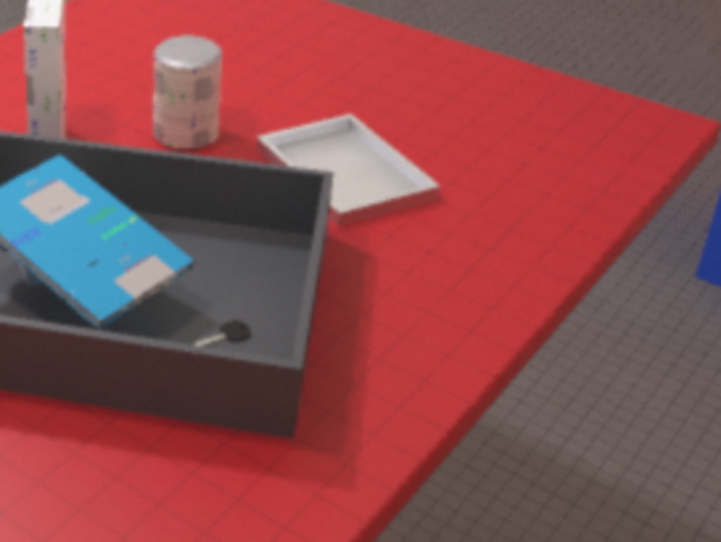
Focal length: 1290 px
> How far back from the lens is pixel (x=191, y=331) in meters?
1.17 metres
> Estimate how far the book at (x=80, y=239) lies from the can at (x=186, y=93) in the physical scene. Report lengths in meters.
0.29 metres
> How far away from the viewer does the can at (x=186, y=93) sit in meters?
1.38 metres
> Which one's further back, the tray at (x=355, y=165) or the book at (x=80, y=239)?
the tray
> Which is further into the scene, pixel (x=698, y=218) or the box at (x=46, y=62)?
pixel (x=698, y=218)
> distance camera pixel (x=590, y=281)
Report lengths in meters.
1.34 metres
> Looking at this photo, what's the depth of pixel (x=619, y=297) in meters?
2.65 metres
> which of pixel (x=141, y=268) and pixel (x=172, y=128) does the camera see from farther away
pixel (x=172, y=128)
